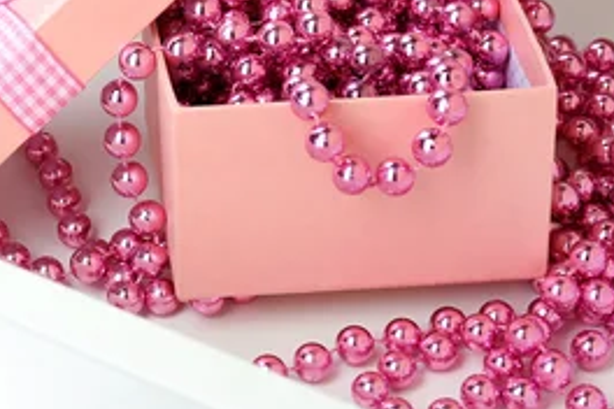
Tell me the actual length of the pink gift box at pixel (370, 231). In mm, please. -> around 85mm
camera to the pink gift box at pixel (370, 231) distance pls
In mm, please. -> around 576mm
